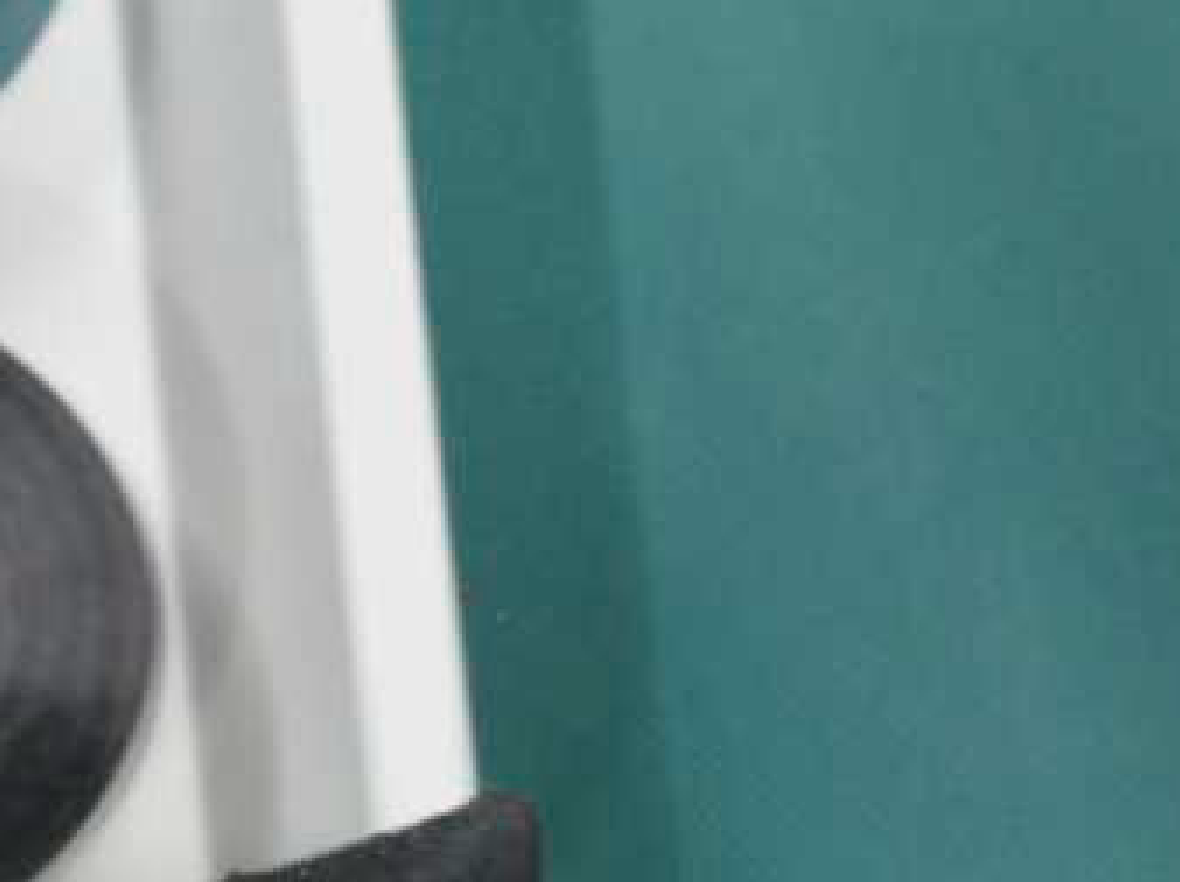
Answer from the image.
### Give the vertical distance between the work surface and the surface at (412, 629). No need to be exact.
39 mm.

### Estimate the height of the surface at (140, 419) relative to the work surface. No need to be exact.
0 mm.

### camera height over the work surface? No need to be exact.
244 mm.

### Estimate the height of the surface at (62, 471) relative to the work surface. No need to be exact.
22 mm.

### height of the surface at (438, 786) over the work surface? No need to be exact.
39 mm.

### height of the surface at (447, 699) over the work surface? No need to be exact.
39 mm.

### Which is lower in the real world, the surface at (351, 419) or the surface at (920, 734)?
The surface at (920, 734).

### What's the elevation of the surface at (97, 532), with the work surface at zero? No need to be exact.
20 mm.

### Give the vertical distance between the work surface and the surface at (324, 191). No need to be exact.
40 mm.

